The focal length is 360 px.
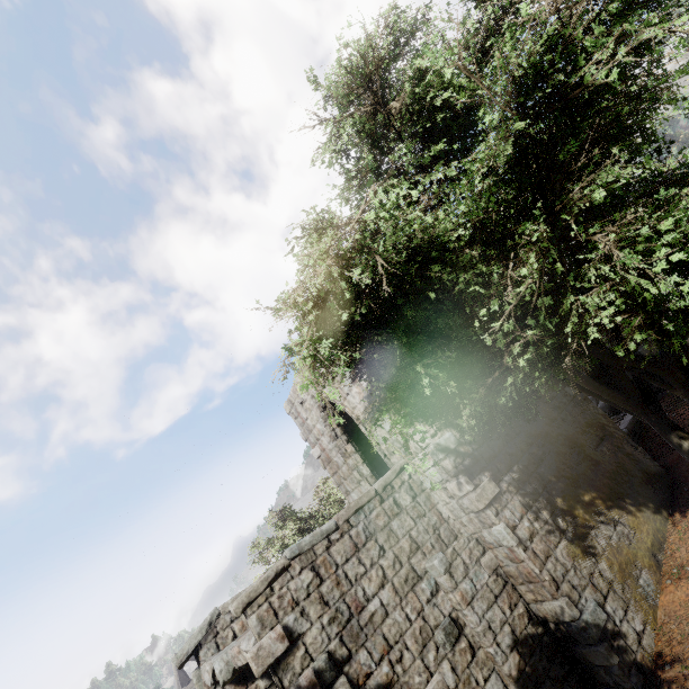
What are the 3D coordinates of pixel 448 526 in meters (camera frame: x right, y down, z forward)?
(2.52, 4.37, 8.66)

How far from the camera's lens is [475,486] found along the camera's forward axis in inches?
317

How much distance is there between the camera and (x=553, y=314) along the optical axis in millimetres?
5072

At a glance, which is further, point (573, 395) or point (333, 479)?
point (333, 479)

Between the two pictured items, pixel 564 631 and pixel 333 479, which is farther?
pixel 333 479

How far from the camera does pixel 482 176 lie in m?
3.92

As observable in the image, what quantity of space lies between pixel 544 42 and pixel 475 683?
32.7 feet

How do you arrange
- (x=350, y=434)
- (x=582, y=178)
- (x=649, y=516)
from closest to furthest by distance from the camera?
(x=582, y=178), (x=649, y=516), (x=350, y=434)

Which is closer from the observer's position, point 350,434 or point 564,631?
point 564,631

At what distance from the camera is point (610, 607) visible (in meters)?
7.31

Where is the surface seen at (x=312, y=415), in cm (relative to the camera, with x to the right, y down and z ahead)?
(-111, 252, 1278)

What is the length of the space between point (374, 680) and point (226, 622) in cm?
420

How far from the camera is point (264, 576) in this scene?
6974 millimetres

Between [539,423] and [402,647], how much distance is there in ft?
20.6

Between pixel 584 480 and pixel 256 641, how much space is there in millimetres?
8345

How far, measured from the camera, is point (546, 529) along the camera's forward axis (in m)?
7.94

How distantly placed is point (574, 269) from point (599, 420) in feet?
23.4

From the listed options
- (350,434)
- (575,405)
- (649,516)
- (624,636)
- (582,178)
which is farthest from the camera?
(350,434)

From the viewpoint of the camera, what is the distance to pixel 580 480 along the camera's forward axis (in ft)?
29.7

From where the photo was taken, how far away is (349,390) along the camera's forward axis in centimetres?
1036

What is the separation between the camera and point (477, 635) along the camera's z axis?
7283 millimetres

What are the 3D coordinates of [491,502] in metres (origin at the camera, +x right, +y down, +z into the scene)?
(3.26, 3.50, 7.94)

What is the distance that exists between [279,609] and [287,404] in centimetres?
785
